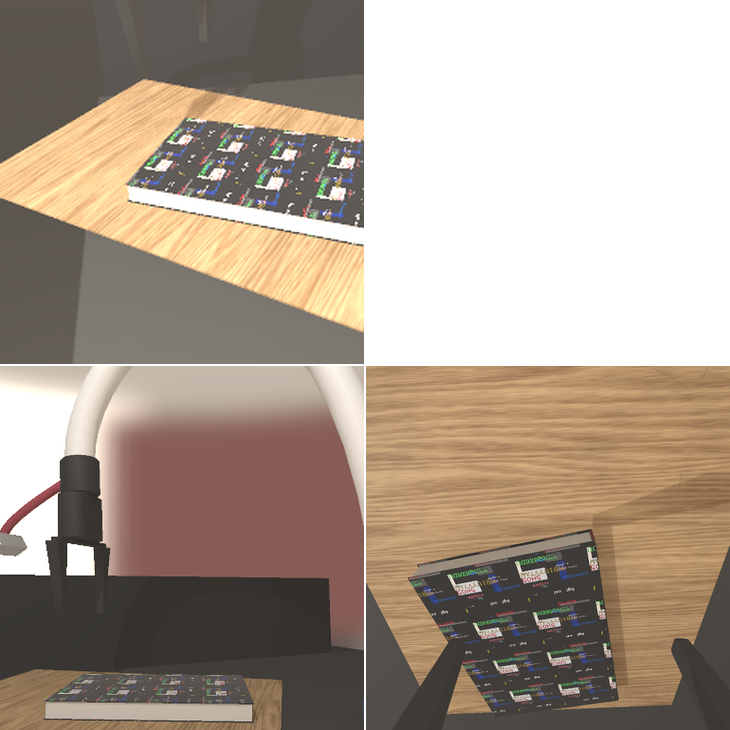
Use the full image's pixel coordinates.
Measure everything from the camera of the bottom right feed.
Is pixel (554, 425) nearer the camera than pixel (584, 589), or is it the reverse?
A: pixel (584, 589)
B: pixel (554, 425)
B: pixel (554, 425)
Camera-wise, pixel (507, 628) or pixel (436, 527), which is closer?
A: pixel (436, 527)
B: pixel (507, 628)
A: pixel (436, 527)
Identify the one closer to the camera: the book near (526, 622) or pixel (700, 633).
A: pixel (700, 633)
B: the book near (526, 622)
B: the book near (526, 622)
I need to know: is pixel (543, 518) nearer the camera than pixel (440, 642) is?
A: Yes
B: No
A: Yes
Taking depth into account, what's the distance between the book near (526, 622) and pixel (436, 527)?
A: 11.6 cm
B: 6.0 cm
A: 11.6 cm
What distance separates pixel (543, 518) from pixel (507, 628)?
A: 11.2 cm
B: 18.9 cm
A: 11.2 cm
